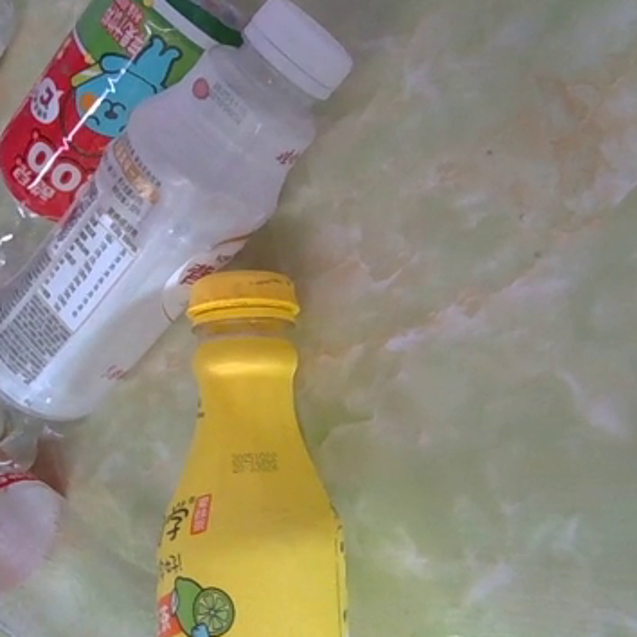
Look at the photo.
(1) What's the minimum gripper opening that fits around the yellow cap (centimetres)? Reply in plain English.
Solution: Roughly 1.7 centimetres.
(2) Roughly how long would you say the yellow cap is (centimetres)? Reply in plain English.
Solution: 3.9 centimetres, roughly.
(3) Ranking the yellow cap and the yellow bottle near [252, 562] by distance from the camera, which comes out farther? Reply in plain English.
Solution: Probably the yellow cap.
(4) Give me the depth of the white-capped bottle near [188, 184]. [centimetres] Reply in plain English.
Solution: Somewhere near 25.2 centimetres.
